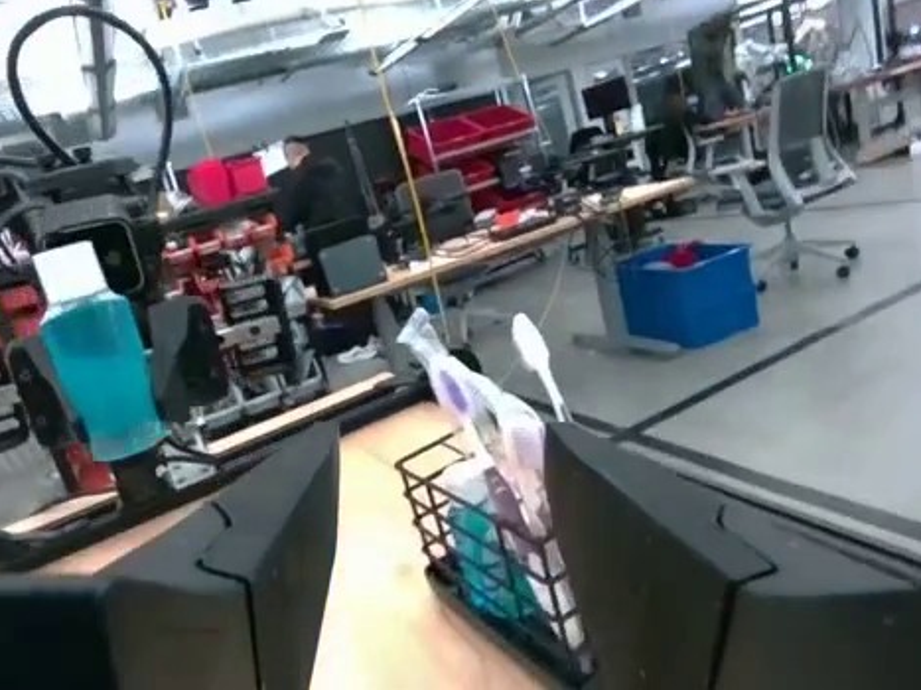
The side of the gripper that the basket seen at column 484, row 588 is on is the right.
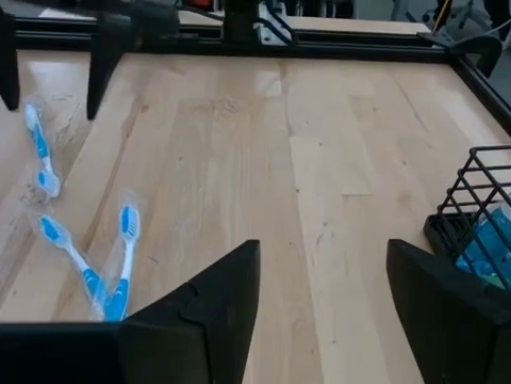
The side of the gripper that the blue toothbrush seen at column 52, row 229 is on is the left.
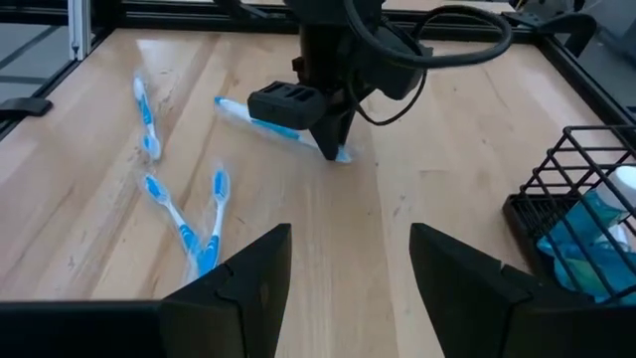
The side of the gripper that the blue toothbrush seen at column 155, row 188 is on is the left.
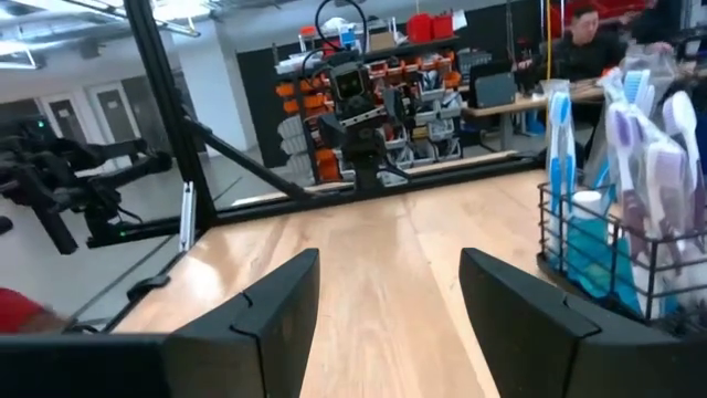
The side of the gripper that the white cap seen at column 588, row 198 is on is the right.
